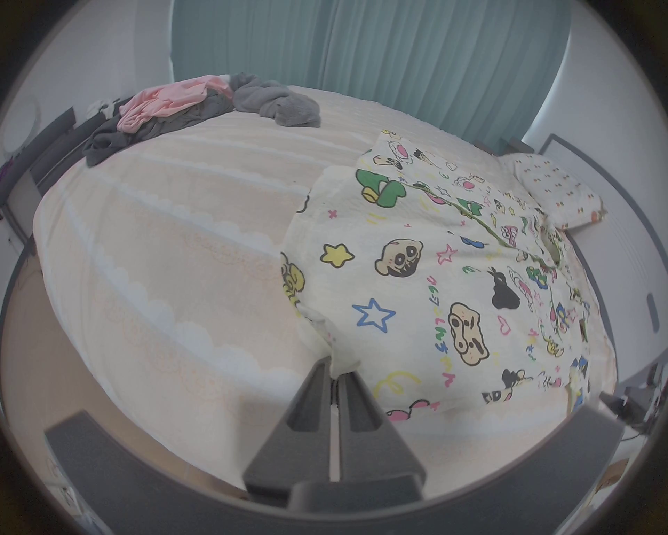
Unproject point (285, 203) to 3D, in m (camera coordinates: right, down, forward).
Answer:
(-0.043, -0.058, 0.156)

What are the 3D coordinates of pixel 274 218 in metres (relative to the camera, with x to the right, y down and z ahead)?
(-0.048, -0.040, 0.142)

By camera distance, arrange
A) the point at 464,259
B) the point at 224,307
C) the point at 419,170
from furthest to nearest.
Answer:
the point at 419,170
the point at 464,259
the point at 224,307

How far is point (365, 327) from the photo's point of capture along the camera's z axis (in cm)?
10.4

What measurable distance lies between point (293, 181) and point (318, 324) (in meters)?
0.152

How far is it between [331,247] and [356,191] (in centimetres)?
5.1

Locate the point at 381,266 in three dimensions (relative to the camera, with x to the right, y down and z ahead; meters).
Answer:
(0.035, -0.001, 0.130)

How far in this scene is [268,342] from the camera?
90 millimetres

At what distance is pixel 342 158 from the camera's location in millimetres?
232

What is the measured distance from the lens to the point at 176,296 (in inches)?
3.60

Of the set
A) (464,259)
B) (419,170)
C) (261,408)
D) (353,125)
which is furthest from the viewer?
(353,125)

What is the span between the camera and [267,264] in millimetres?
117

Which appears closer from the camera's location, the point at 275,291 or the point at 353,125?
the point at 275,291

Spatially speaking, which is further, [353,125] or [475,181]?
[353,125]

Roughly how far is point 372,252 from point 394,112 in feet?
3.477

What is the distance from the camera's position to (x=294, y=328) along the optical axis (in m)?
0.096

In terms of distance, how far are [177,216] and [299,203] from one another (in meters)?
0.112

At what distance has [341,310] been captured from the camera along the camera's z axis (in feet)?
0.350

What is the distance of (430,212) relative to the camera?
16.3 cm

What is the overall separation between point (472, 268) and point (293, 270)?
0.517ft

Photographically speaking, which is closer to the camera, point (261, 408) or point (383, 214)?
point (261, 408)

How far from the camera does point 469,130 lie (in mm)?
1011

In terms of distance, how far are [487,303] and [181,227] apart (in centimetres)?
27.0
